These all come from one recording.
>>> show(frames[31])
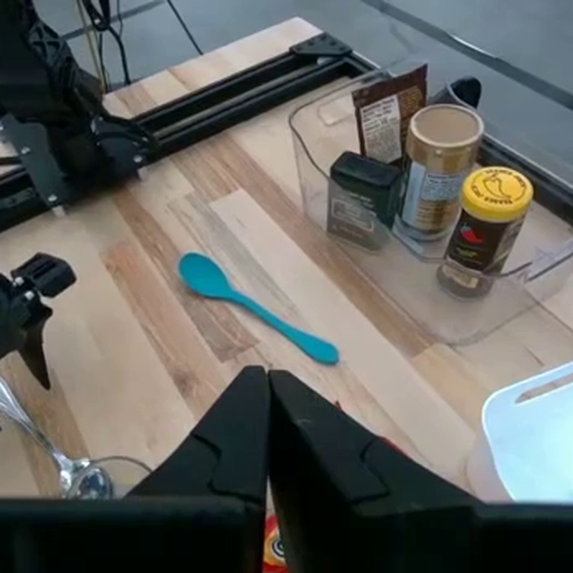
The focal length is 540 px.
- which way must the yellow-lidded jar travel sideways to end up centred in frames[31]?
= left
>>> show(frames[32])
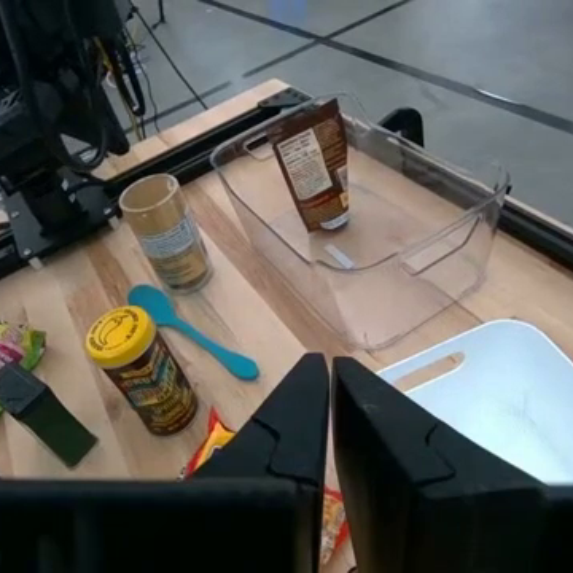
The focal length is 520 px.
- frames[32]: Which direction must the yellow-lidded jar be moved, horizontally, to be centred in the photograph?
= right
